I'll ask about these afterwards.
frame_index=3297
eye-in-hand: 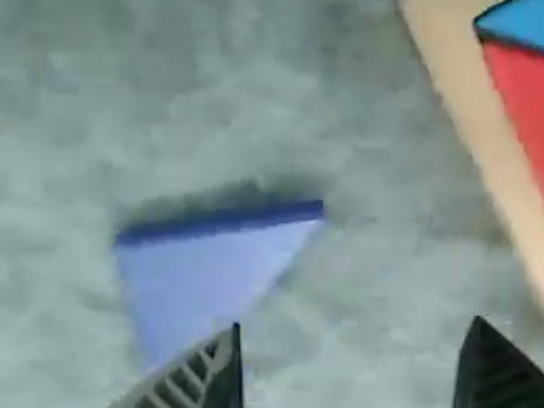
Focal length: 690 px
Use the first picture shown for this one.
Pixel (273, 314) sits 0.172 m from the camera.
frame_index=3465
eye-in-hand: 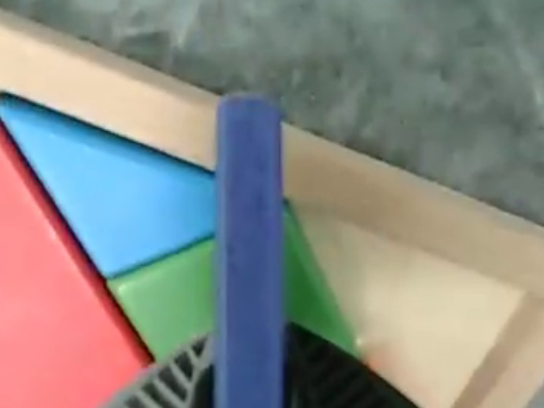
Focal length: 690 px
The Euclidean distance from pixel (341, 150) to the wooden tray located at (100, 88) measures 0.041 m.
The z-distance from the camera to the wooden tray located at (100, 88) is 0.114 m.
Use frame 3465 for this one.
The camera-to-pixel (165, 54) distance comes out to 0.121 m.
